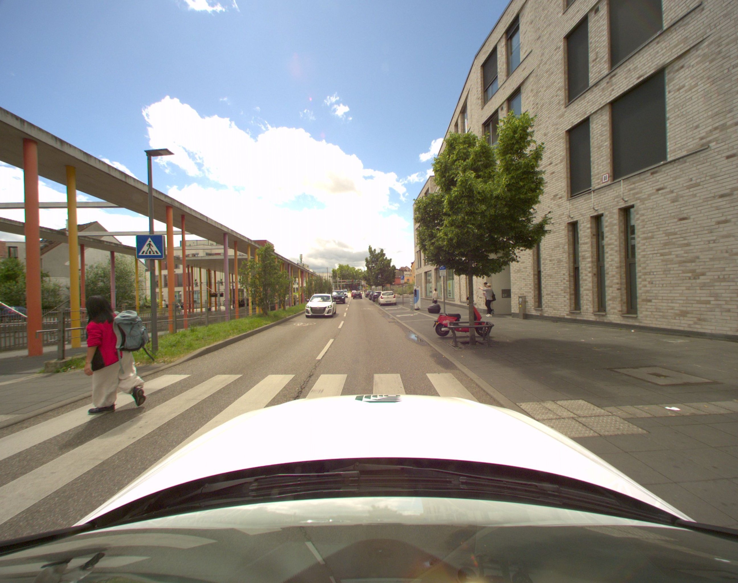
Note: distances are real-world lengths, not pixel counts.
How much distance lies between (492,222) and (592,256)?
15.0 feet

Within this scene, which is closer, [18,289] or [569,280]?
[569,280]

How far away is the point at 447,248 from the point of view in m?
7.07

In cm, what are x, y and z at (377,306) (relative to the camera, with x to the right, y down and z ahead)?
(30, 165, 2814)

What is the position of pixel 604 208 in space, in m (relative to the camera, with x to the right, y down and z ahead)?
(7.41, -2.58, 8.87)

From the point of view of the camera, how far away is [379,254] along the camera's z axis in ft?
114

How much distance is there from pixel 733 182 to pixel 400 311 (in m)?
15.8

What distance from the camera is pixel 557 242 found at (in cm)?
1070

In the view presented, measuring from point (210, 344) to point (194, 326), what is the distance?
2.30m

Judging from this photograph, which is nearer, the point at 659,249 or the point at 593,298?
the point at 659,249

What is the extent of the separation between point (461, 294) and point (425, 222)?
13.5 metres

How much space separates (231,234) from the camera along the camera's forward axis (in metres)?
20.3

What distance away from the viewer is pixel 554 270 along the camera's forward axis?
35.7 feet

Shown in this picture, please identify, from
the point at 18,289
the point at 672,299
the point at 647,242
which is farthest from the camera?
the point at 18,289

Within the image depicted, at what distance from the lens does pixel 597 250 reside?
940 centimetres

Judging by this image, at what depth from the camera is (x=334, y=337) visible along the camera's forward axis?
384 inches

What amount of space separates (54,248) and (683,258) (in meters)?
57.9

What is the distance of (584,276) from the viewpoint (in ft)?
31.5

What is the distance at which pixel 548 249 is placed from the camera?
1115 cm

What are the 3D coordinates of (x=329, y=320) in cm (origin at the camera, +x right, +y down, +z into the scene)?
(-253, 170, 1559)

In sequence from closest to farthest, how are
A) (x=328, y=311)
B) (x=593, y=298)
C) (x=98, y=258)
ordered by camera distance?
(x=593, y=298) < (x=328, y=311) < (x=98, y=258)

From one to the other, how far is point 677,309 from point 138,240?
45.2 feet

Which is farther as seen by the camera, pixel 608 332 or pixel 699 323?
pixel 608 332
